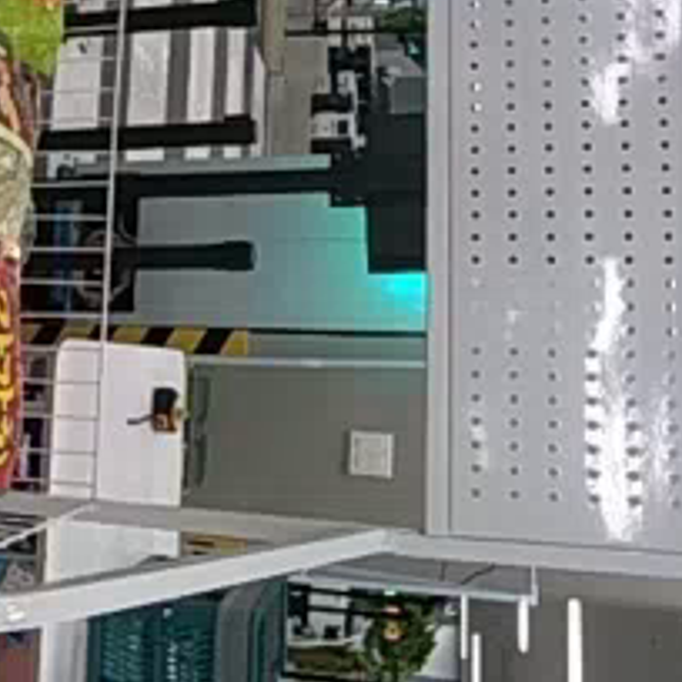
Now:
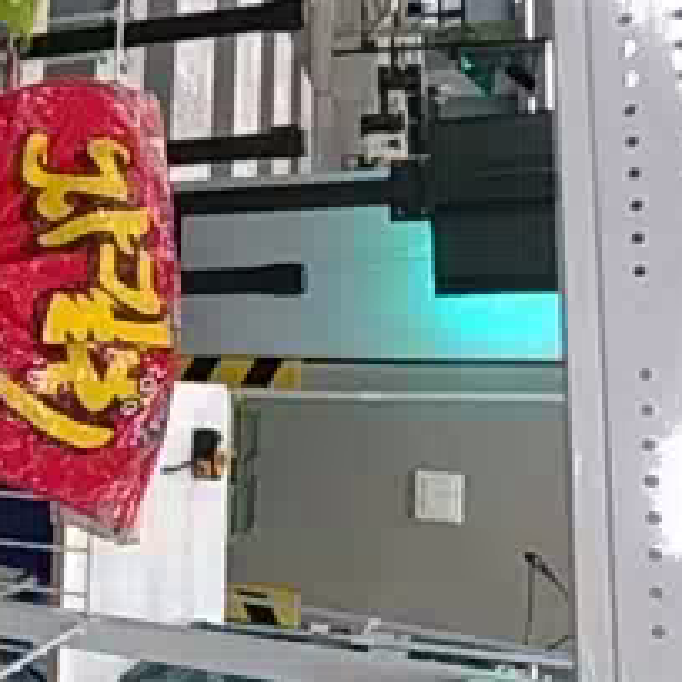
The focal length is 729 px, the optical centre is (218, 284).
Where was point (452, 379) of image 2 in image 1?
[385, 348]
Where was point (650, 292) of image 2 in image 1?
[480, 273]
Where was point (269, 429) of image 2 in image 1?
[219, 392]
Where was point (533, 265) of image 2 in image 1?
hidden
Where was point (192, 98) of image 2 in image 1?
[150, 81]
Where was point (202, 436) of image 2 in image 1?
[161, 394]
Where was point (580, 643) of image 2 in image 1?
[426, 503]
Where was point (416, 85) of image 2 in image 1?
[365, 66]
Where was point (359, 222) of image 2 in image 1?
[303, 207]
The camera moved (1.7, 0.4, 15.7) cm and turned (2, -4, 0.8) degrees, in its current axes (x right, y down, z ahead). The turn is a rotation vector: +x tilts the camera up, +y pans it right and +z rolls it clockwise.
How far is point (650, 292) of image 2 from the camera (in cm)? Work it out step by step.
Match in image 1: (480, 273)
Lens distortion: small
Without the rotation = (480, 273) rotated by (-2, 4, -0.8) degrees = (539, 294)
Parallax in x = 539 - 650 = -111 px
Pixels from centre = 539 - 218 = 321 px
Depth = (focal length × move right - pixels from centre × move ahead) / parallax = (729 × 1.7 - 321 × 15.7) / (-111) = (1239.3 - 5039.7) / (-111) = -3800.4 / (-111) = 34.2 cm
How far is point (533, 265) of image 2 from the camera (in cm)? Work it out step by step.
Match in image 1: hidden, so can't triangulate
Depth ≈ 127.9 cm
